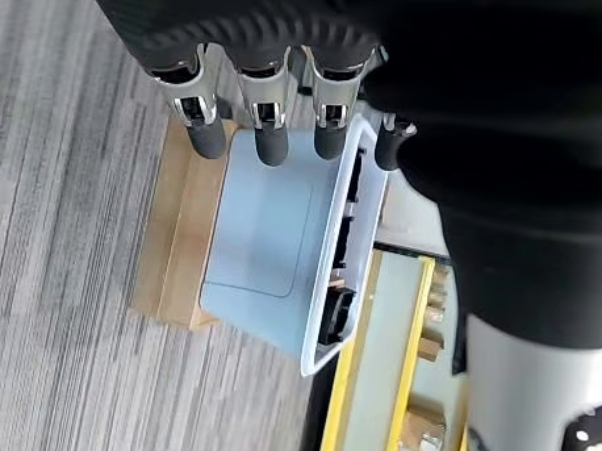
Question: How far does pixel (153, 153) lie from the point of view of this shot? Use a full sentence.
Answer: In camera coordinates, pixel (153, 153) has a depth of 0.734 meters.

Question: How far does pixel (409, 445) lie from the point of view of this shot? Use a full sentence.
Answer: In camera coordinates, pixel (409, 445) has a depth of 1.856 meters.

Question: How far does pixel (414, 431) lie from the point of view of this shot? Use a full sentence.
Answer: In camera coordinates, pixel (414, 431) has a depth of 1.850 meters.

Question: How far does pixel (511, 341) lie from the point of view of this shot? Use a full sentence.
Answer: In camera coordinates, pixel (511, 341) has a depth of 0.067 meters.

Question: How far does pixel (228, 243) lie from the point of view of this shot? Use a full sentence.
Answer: In camera coordinates, pixel (228, 243) has a depth of 0.699 meters.

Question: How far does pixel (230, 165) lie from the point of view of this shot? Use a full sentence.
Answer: In camera coordinates, pixel (230, 165) has a depth of 0.713 meters.

